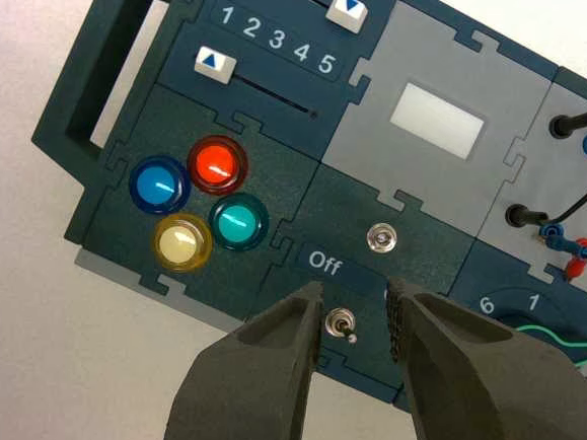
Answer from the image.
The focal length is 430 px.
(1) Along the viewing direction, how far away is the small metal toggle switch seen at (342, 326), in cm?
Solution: 23.9 cm
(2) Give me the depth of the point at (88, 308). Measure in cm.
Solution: 34.0 cm
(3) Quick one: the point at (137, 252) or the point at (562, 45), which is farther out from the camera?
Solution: the point at (562, 45)
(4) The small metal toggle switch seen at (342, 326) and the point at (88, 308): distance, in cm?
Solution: 20.8 cm
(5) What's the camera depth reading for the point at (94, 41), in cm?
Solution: 23.9 cm
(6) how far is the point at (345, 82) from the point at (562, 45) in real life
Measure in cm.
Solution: 20.5 cm
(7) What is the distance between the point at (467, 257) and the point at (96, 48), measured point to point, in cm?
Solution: 23.4 cm
